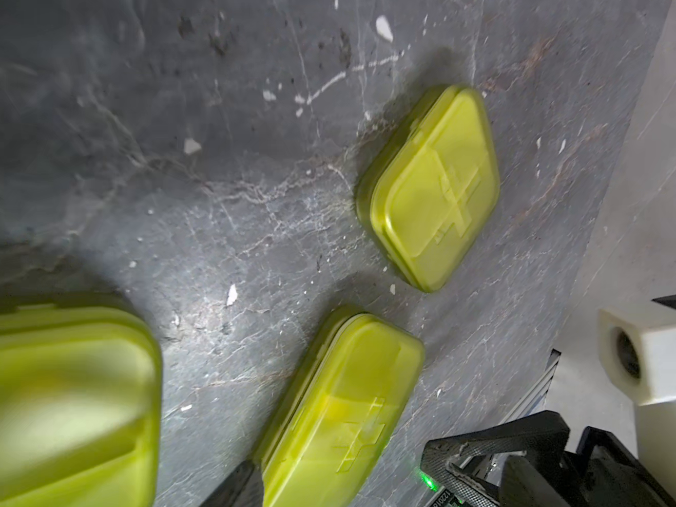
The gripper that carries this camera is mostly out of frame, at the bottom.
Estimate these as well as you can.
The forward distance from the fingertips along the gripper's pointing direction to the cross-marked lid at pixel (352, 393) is 5 cm.
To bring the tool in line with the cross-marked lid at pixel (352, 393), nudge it left.
